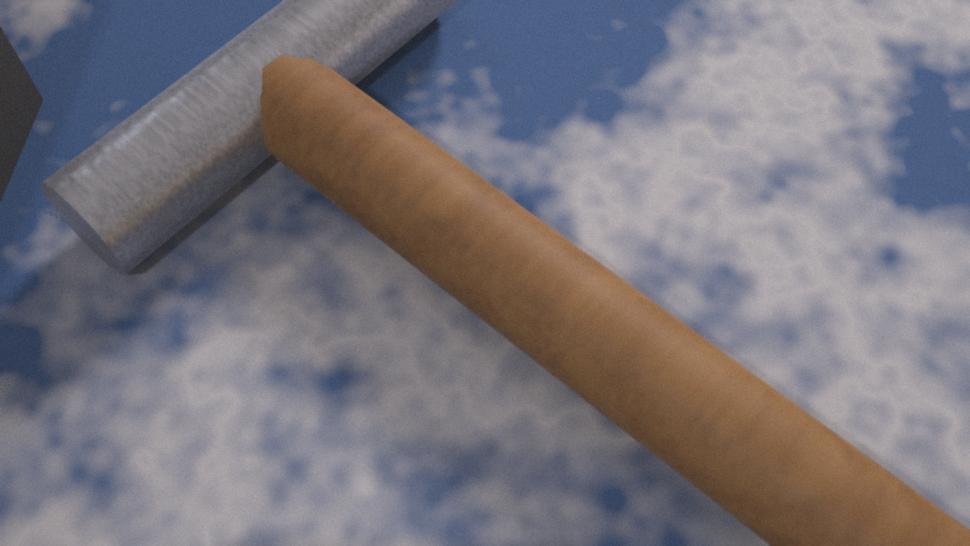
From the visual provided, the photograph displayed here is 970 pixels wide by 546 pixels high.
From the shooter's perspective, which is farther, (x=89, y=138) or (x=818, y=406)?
(x=89, y=138)

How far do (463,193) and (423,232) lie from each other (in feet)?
0.04

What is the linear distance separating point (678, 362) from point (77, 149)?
158 mm

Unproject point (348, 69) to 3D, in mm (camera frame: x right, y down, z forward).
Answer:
(-33, -49, 246)

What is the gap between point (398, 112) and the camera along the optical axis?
25.9 cm

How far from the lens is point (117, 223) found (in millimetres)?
217

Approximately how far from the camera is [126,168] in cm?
21.9

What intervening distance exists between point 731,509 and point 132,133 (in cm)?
14.8

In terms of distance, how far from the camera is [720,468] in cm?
19.1

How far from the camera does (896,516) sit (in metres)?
0.18

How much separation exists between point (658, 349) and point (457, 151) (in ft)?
0.27

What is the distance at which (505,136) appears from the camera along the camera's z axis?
10.04 inches

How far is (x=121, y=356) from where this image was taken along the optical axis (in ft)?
0.74

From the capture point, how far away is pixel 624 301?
8.02 inches

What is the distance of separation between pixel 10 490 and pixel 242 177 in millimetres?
84

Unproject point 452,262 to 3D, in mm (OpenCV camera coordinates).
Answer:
(-7, -2, 213)

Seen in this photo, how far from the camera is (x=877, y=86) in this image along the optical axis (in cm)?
26.3

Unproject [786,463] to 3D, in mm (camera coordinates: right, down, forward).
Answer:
(55, 35, 186)

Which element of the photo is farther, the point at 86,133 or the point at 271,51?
the point at 86,133

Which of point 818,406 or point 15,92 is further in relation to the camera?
point 15,92

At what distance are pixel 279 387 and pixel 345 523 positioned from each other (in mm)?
34
